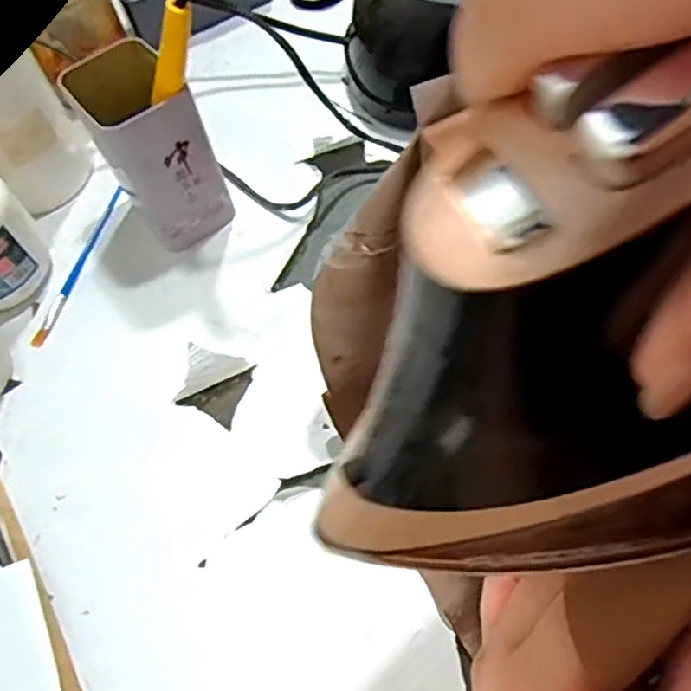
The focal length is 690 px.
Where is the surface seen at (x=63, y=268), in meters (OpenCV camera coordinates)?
(-0.205, -0.056, 0.502)

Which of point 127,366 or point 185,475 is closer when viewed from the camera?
point 185,475

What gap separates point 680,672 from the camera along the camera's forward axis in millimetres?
224

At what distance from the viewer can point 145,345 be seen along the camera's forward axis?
0.46 m

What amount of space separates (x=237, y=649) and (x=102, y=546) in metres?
0.10

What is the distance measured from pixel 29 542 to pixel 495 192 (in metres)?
0.38

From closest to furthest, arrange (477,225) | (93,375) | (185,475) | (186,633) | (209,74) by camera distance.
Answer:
(477,225) < (186,633) < (185,475) < (93,375) < (209,74)

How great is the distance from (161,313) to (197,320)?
27 mm

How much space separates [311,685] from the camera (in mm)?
344

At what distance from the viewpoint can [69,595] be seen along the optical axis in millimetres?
378

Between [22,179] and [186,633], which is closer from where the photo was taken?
[186,633]

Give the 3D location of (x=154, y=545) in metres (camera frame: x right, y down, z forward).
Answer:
(-0.107, 0.113, 0.388)

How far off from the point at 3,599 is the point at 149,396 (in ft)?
0.45

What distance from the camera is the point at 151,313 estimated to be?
0.47 metres

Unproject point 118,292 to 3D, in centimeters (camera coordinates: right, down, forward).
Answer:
(-15.7, -3.7, 47.7)

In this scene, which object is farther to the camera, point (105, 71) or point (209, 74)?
point (209, 74)

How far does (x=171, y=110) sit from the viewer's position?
41.3 cm

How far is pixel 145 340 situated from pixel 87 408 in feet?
0.19

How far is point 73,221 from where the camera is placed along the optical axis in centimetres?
52.1

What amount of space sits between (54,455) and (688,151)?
1.340 ft

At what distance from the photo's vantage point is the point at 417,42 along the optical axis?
0.51m

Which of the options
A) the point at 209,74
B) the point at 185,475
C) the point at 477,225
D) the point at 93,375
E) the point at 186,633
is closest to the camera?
the point at 477,225

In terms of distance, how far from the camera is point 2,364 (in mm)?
455
